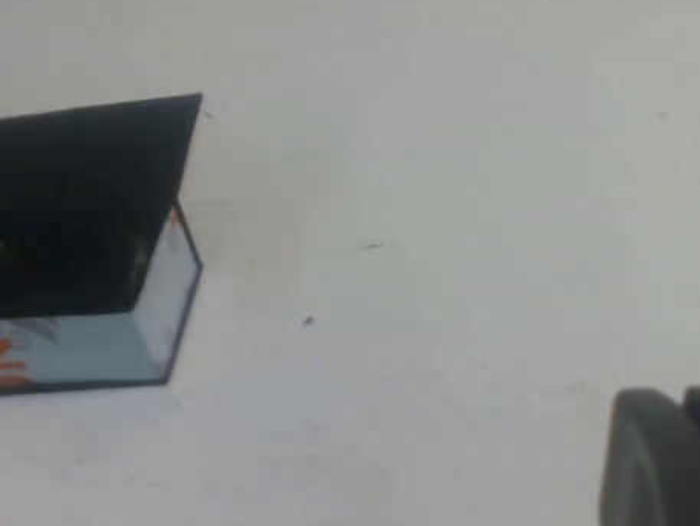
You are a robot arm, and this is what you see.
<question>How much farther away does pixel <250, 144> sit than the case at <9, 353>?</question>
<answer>122 mm.</answer>
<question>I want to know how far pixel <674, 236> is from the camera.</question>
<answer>359 mm.</answer>
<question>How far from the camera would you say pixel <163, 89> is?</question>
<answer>518 mm.</answer>
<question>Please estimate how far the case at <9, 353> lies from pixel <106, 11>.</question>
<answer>345 mm.</answer>
